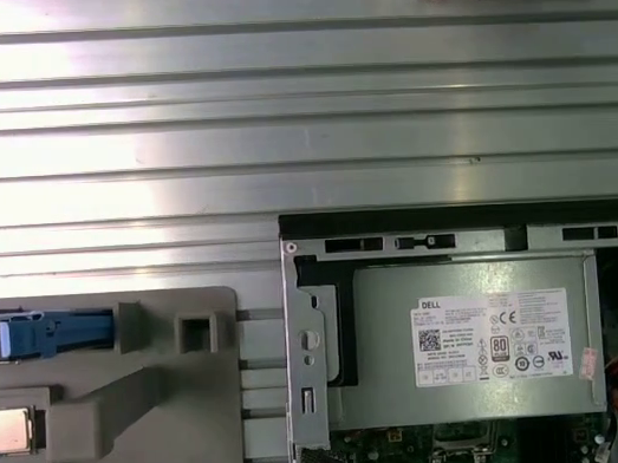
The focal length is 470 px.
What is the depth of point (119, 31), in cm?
38.3
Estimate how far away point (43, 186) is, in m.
0.379
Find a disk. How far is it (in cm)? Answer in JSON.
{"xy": [54, 333], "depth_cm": 25.1}
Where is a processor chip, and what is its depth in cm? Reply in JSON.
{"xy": [12, 430], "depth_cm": 35.1}
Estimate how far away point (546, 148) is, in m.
0.389
